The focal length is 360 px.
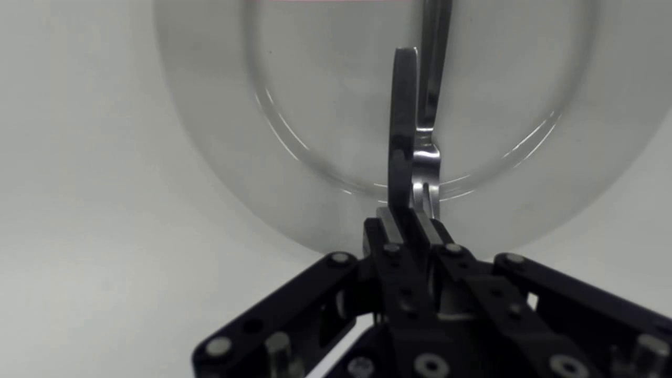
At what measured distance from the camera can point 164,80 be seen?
20.6 cm

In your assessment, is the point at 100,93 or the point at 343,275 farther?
the point at 100,93

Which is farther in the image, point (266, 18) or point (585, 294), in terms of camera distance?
point (266, 18)

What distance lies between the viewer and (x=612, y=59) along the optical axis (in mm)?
191

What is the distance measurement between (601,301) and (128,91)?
0.782 ft

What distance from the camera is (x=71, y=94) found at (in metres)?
0.211

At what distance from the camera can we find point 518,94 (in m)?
0.197

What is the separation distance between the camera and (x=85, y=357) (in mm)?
267

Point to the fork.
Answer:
(429, 108)

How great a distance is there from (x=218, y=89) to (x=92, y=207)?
0.115 m

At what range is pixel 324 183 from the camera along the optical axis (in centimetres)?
22.1

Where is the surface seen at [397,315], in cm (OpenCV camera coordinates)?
(1.6, 3.0, 8.6)

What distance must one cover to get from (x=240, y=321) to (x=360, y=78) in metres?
0.146

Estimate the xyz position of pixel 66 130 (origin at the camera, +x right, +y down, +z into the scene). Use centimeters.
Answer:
(-15.9, -3.5, 21.7)

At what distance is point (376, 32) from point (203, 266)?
0.595 feet

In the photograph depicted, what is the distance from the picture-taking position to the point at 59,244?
24.0 cm

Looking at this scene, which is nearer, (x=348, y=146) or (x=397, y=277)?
(x=397, y=277)

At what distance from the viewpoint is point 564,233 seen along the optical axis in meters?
0.230
